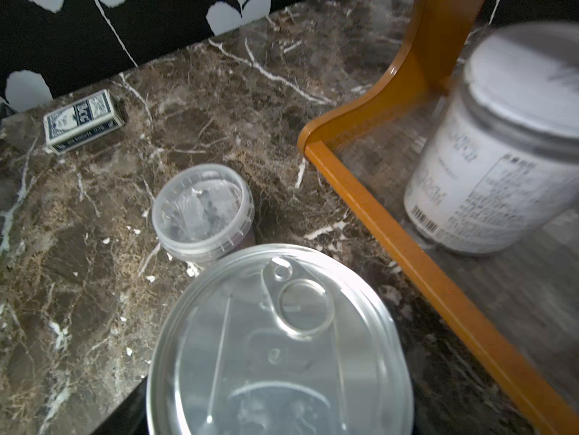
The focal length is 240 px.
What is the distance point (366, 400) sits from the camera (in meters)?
0.07

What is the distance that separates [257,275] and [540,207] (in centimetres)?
14.9

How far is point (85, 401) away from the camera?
160mm

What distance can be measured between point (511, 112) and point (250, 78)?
0.33 m

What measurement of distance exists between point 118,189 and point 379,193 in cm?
27.9

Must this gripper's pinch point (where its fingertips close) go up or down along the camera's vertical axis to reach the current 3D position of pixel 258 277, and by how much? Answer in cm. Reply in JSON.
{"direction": "up", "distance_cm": 3.2}

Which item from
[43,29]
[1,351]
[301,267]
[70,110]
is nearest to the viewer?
[301,267]

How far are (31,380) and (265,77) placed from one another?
0.39m

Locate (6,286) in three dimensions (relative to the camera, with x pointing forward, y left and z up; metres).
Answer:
(0.208, 0.267, -0.060)

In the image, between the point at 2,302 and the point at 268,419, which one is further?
the point at 2,302

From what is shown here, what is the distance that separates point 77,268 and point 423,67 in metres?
0.38

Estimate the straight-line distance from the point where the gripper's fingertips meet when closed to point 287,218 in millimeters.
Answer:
145

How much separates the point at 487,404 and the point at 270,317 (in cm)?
15.9

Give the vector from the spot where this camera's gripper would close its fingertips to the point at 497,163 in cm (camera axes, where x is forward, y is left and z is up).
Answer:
(3.2, -10.6, 7.7)

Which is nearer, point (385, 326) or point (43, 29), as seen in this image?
point (385, 326)

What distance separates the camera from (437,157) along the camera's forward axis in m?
0.16

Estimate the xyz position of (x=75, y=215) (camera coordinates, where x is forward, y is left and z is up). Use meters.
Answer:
(0.247, 0.232, 0.002)

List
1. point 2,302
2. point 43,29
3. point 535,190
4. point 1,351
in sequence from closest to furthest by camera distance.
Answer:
point 535,190
point 1,351
point 2,302
point 43,29

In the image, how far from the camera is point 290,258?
0.09m

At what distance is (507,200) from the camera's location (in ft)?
0.45

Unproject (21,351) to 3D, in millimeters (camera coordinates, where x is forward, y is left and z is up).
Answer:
(179, 217, -100)

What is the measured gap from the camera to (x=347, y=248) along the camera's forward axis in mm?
210

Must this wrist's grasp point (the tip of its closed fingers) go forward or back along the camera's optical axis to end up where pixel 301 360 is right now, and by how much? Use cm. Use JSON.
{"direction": "back", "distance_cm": 1.7}

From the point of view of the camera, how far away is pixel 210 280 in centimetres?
8.7

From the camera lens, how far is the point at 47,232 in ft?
0.78

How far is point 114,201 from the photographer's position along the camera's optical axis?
254 mm

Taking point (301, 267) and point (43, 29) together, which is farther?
point (43, 29)
